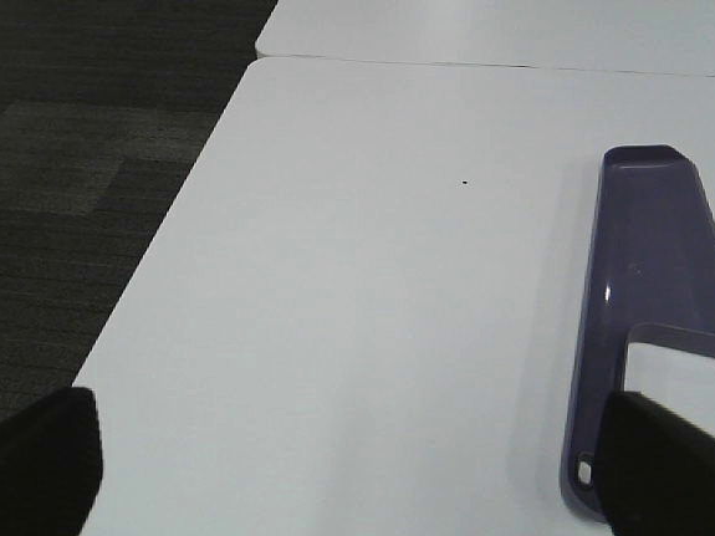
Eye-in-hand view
**Question:** Distance from the jaw tips to the purple dustpan near (653, 287) along the approach axis?
**Answer:** Around 31.1 cm

**Question:** Gripper needs to go left or right to reach the purple dustpan near (653, 287)?
**Answer:** Right

